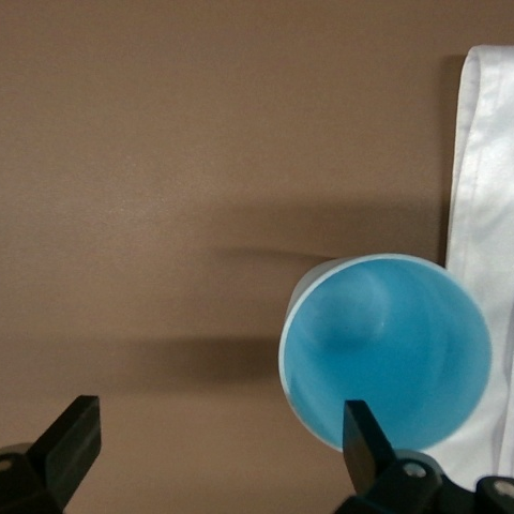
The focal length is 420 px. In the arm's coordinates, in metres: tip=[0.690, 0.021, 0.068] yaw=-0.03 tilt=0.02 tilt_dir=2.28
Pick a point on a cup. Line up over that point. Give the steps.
Cup: pixel (386, 349)
Where the gripper would land: (232, 363)
Error right in the picture ≈ 0.083 m
Error up in the picture ≈ 0.010 m
Picture right, in the arm's axes = (cos(yaw), sin(yaw)) = (cos(-0.03), sin(-0.03)) = (1.000, -0.030)
Picture up, in the arm's axes = (-sin(yaw), cos(yaw)) = (0.030, 1.000)
Move = error right × picture right + error up × picture up = 0.083 × (1.000, -0.030) + 0.010 × (0.030, 1.000) = (0.083, 0.008) m
Target = tip + move = (0.690, 0.021) + (0.083, 0.008) = (0.773, 0.029) m
Distance to move = √(0.083² + 0.008²) = 0.083 m
Lined up already (within 0.02 m)? 0.083 ≥ 0.02, so no
